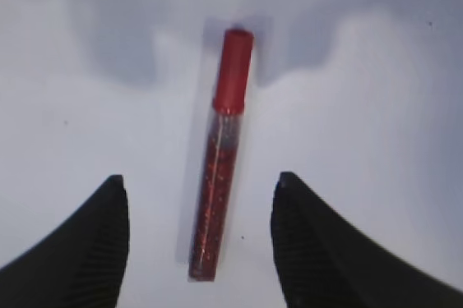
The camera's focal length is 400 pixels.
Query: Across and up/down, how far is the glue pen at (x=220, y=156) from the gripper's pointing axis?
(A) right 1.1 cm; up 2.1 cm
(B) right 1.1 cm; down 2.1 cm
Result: B
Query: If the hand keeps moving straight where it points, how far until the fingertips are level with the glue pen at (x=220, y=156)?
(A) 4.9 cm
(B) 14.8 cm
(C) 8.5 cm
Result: A
